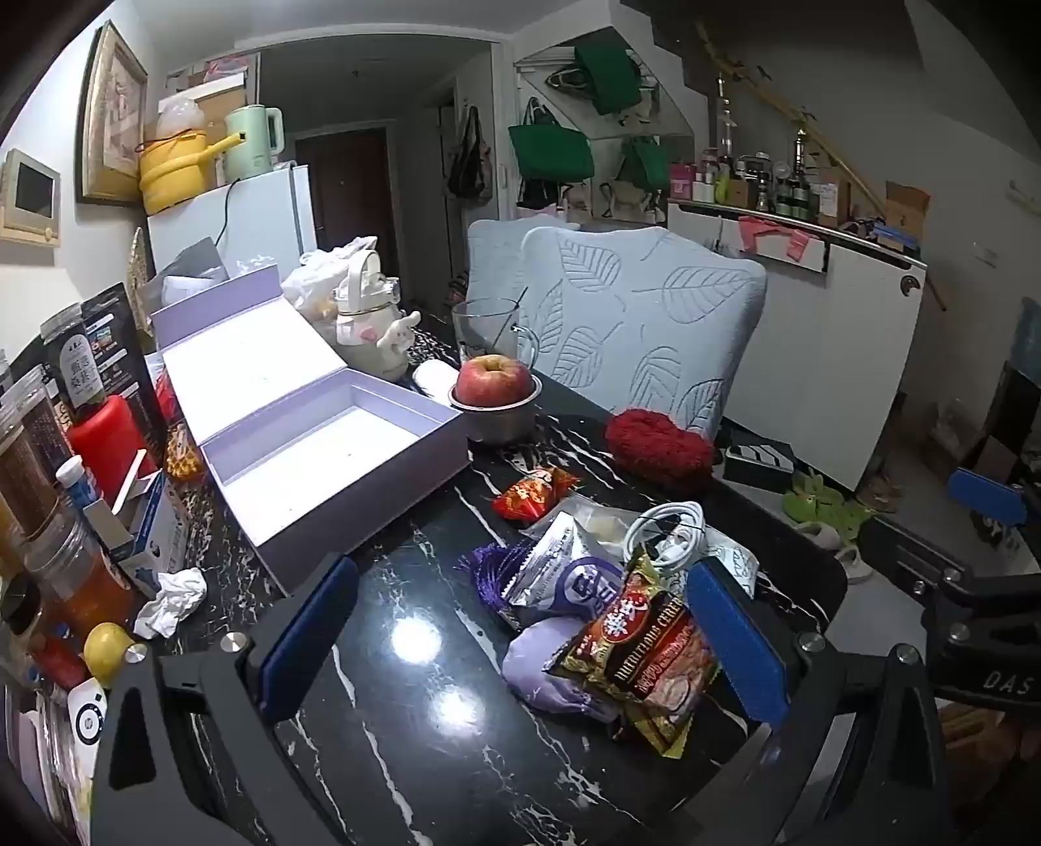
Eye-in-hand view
[request] Does the apple at (x=489, y=380) measure less than 12cm from side to side? Answer yes or no.
[reply] yes
[request] Which is nearer in depth, the red candy wrapper at (x=529, y=498) or the apple at (x=489, y=380)?
[reply] the red candy wrapper
[request] Find the distance between the lilac box at (x=316, y=450) and the camera. (in cm)
[reply] about 41.8cm
